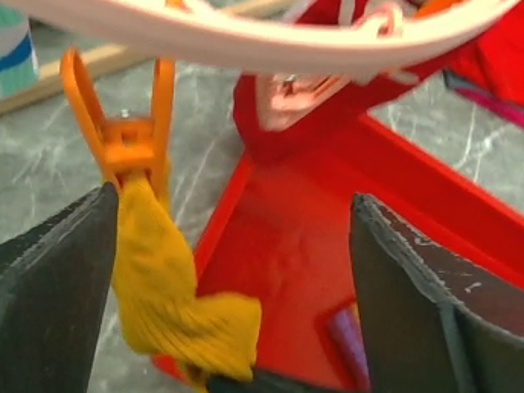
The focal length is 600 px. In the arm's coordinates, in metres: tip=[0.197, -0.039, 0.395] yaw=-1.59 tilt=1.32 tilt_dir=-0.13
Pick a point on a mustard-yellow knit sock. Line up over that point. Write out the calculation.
Mustard-yellow knit sock: pixel (209, 334)
Where the gripper would land: (166, 249)
Offset right in the image ≈ 0.022 m
Offset up in the image ≈ -0.025 m
Image right, in the arm's axes = (cos(yaw), sin(yaw)) = (cos(-1.59), sin(-1.59)) = (-0.019, -1.000)
Image up, in the arm's axes = (-sin(yaw), cos(yaw)) = (1.000, -0.019)
Move = offset right × image right + offset up × image up = 0.022 × (-0.019, -1.000) + (-0.025) × (1.000, -0.019) = (-0.025, -0.022) m
Target = tip + move = (0.197, -0.039) + (-0.025, -0.022) = (0.172, -0.061) m
Distance to move = √((-0.025)² + (-0.022)²) = 0.033 m
Lined up to begin with (within 0.02 m)? 0.033 ≥ 0.02, so no
